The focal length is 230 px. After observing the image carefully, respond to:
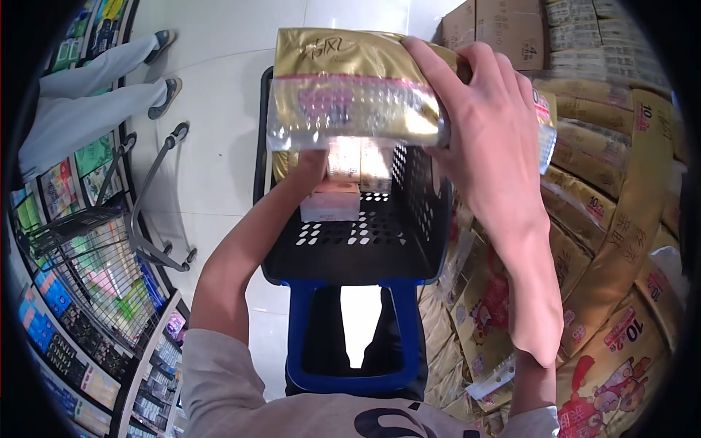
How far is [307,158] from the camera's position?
0.39 metres

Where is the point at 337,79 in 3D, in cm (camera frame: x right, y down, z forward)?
(-1.0, -9.5, 12.7)

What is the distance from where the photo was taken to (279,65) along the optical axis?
4.63 inches

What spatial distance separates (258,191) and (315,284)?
225 mm

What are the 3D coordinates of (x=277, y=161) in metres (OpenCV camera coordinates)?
(-0.164, -0.132, 0.456)

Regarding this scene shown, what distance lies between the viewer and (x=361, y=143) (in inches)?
23.12

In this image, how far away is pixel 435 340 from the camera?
0.70 meters

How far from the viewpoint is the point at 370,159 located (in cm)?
61.0

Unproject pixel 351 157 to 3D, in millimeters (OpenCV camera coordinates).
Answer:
(-4, -177, 593)

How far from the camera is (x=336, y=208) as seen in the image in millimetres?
582

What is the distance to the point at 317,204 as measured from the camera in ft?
1.83

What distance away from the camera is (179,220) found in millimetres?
1054

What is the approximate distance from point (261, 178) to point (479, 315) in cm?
59.6

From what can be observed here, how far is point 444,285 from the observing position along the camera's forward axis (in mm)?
671
